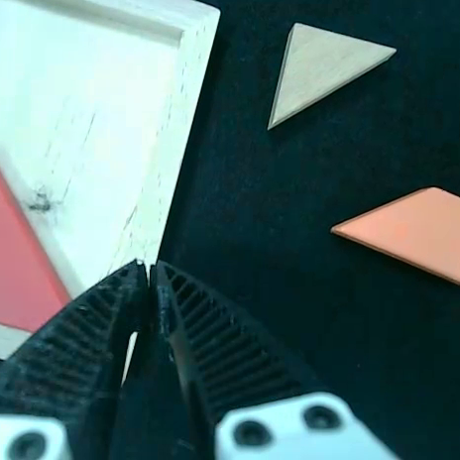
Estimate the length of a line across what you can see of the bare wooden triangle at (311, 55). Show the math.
Real span ≈ 2.6 cm
Opposite edges: (293, 24), (333, 91)
Span in pixels = √((333 − 293)² + (91 − 24)²) = 78 px
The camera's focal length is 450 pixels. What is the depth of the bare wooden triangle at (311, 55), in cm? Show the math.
Depth = focal length × real span ÷ span in pixels = 450 × 2.6 ÷ 78 = 15.0 cm
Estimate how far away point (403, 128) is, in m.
0.16
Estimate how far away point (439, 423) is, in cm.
15.2
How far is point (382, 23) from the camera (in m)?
0.16
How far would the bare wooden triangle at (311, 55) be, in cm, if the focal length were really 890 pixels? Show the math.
Depth = focal length × real span ÷ span in pixels = 890 × 2.6 ÷ 78 = 29.7 cm
